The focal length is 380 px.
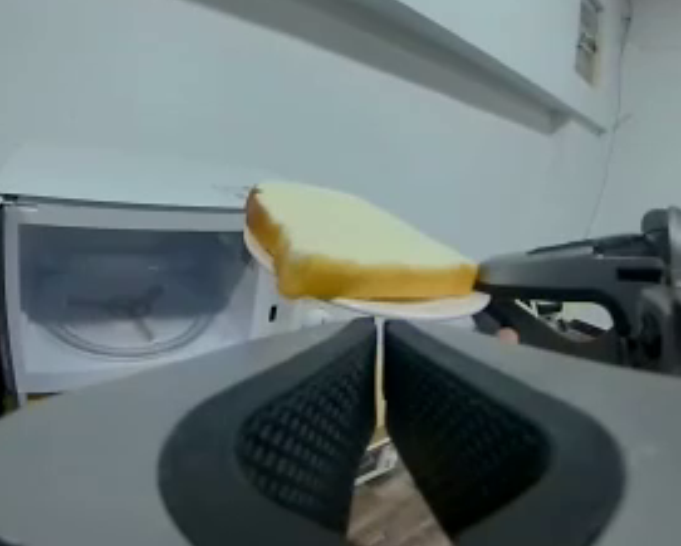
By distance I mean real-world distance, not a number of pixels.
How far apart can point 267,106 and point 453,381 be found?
94.0cm

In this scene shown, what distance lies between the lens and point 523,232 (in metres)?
2.024

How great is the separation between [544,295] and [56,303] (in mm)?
614

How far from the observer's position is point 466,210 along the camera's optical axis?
1594mm

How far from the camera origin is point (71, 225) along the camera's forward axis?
359 mm

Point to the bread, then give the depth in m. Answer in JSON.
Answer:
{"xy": [343, 235], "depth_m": 0.189}

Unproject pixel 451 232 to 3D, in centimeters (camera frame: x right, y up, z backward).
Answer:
(46.6, 15.6, -158.4)

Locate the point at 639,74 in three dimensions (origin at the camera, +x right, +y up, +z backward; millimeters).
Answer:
(2190, 1275, -1997)

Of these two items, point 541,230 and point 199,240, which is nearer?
point 199,240

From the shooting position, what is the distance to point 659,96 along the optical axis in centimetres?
193.2

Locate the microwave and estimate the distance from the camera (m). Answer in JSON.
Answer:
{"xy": [116, 280], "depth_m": 0.623}

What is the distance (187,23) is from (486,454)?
0.920 metres

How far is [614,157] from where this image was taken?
2259 millimetres

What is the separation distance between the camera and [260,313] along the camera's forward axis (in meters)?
0.554

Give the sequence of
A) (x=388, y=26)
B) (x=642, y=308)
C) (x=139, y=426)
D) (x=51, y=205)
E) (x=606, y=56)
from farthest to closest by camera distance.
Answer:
(x=606, y=56), (x=388, y=26), (x=51, y=205), (x=642, y=308), (x=139, y=426)

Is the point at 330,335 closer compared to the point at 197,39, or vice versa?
the point at 330,335

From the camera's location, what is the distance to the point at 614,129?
2.226 meters

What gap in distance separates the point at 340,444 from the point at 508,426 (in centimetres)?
4.7

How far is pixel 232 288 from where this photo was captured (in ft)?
1.968
